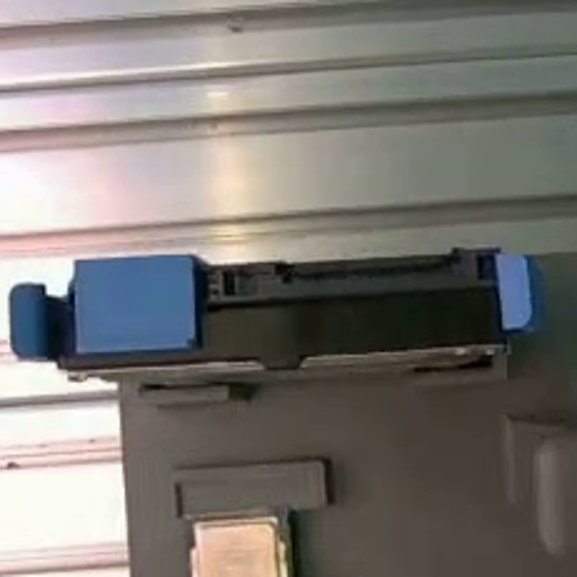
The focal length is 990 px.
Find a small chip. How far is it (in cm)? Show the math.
Position in the image: (241, 553)
Edges: (194, 568), (288, 561)
Size in pixels = sqrt((288 - 194)^2 + (568 - 561)^2) = 94 px
Real size ≈ 3.4 cm
Depth = focal length * real size / size in pixels = 990 * 3.4 / 94 = 35.8 cm
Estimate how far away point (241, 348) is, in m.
0.22
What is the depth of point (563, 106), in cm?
37.9
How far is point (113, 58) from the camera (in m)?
0.38
